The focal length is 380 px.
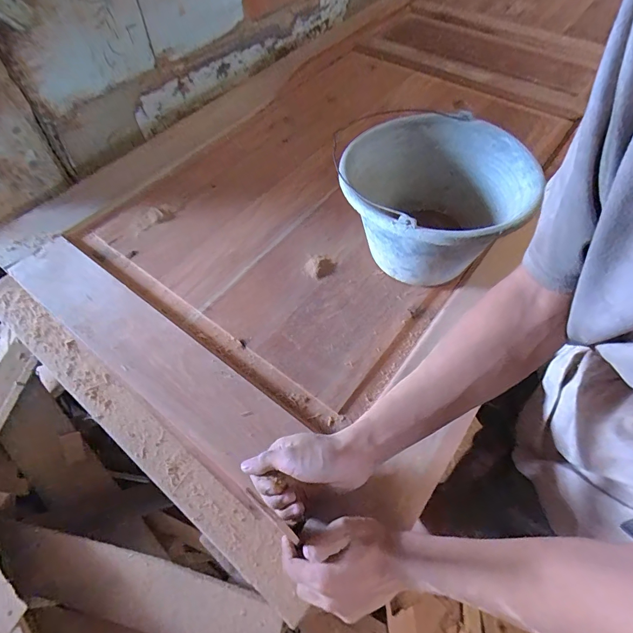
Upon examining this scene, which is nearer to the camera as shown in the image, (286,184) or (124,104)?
(286,184)

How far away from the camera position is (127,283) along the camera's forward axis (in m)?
0.615

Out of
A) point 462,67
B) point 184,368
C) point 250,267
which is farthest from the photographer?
point 462,67

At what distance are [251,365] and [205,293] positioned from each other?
151mm

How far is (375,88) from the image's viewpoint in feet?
3.094

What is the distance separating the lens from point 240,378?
51.6cm

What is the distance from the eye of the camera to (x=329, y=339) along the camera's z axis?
1.825 ft

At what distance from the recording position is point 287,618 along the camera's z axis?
0.455 meters

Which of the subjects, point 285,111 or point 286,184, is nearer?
point 286,184

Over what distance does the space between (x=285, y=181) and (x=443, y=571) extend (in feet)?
2.202

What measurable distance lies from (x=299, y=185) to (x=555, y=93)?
71.2 cm

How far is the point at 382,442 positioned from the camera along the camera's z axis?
38.3 centimetres

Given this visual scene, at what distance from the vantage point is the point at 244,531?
1.657ft

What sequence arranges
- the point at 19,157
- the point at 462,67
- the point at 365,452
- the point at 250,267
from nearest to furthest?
the point at 365,452, the point at 250,267, the point at 19,157, the point at 462,67

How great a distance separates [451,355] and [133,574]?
1.729 feet

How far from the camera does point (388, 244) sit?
535mm

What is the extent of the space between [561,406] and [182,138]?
35.05 inches

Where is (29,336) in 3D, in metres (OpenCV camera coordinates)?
(-0.518, 0.036, 0.685)

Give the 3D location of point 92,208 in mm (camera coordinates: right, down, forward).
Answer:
(-409, -198, 693)

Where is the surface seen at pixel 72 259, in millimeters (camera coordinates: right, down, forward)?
(-412, -95, 639)

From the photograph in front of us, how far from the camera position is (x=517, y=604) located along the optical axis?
276mm

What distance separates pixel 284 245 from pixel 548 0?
1.281 meters

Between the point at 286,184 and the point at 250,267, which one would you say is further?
the point at 286,184
